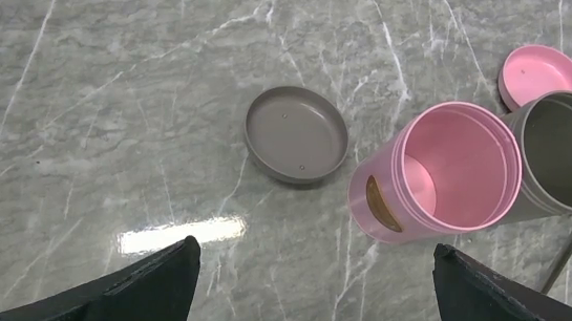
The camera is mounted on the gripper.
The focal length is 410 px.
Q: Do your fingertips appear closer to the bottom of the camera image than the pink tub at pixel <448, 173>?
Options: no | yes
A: yes
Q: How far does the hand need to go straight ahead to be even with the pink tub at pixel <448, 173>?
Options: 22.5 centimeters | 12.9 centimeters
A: 22.5 centimeters
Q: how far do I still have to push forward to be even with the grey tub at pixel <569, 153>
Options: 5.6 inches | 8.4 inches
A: 8.4 inches
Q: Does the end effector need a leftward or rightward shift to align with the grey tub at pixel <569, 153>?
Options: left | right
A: right
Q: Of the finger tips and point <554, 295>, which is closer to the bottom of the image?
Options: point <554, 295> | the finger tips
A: point <554, 295>
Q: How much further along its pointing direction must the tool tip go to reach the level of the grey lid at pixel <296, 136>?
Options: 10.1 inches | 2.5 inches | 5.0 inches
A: 10.1 inches
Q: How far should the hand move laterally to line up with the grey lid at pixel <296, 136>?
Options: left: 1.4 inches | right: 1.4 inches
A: left: 1.4 inches
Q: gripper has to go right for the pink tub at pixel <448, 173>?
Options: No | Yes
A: Yes
